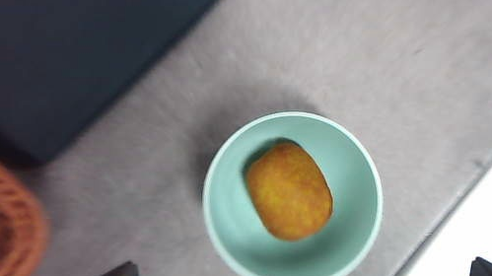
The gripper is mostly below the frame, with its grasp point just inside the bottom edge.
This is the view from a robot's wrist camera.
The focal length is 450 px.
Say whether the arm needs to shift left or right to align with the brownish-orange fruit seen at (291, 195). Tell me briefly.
I'd say left.
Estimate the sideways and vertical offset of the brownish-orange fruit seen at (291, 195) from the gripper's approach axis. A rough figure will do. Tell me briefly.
You'd move 11 mm to the left and 59 mm down.
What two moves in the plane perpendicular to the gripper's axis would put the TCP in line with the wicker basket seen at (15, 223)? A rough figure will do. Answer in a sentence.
Move the gripper 173 mm to the left and 55 mm down.
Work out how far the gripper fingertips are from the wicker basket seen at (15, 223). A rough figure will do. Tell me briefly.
Distance is 225 mm.
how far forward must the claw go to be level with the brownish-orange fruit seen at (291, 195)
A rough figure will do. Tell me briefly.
181 mm along the approach axis.
